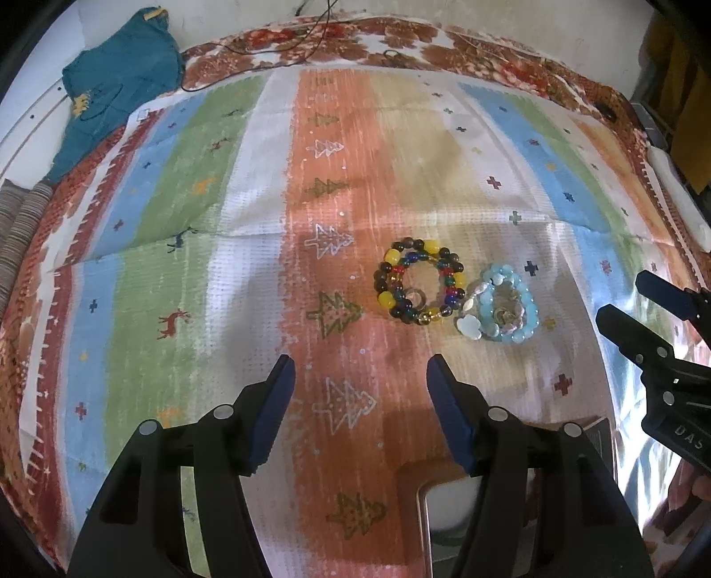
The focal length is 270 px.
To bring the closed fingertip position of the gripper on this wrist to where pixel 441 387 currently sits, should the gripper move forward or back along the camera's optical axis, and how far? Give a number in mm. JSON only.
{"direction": "back", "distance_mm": 33}

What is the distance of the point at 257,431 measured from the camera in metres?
0.072

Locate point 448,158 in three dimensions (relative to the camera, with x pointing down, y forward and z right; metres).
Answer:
(-0.158, 0.282, 0.103)

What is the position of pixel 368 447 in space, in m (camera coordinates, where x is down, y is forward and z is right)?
(0.103, 0.163, 0.005)

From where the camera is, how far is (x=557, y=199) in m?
0.275

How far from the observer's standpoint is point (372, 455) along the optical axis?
0.161 metres

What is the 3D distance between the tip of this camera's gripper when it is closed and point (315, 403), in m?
0.064

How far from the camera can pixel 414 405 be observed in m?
0.179

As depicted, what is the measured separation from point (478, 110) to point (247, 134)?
0.366 m

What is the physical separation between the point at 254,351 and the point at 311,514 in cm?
12.4

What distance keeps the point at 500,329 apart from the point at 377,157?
219 millimetres

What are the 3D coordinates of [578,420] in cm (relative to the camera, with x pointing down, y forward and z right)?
(11.4, 16.6, 19.6)

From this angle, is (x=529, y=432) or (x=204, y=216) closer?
(x=529, y=432)

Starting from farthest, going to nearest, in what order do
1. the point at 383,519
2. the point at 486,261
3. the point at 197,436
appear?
the point at 486,261, the point at 383,519, the point at 197,436

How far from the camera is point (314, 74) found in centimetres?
37.5

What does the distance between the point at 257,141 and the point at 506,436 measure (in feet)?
1.178

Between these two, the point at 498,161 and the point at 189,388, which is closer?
the point at 189,388

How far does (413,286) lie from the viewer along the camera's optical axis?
21.7 cm

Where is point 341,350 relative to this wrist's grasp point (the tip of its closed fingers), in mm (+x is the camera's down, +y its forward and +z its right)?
(6, 61, -14)

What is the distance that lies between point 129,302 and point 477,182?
38.3cm

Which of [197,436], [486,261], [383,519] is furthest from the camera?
[486,261]

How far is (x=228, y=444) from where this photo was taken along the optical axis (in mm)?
64

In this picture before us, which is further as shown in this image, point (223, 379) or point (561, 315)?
point (561, 315)

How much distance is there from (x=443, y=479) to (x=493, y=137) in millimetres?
412

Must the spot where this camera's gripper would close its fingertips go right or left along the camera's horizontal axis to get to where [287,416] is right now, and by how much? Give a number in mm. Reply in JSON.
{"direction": "left", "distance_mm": 49}

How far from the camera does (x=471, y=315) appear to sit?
0.678ft

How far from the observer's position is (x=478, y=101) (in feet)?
1.234
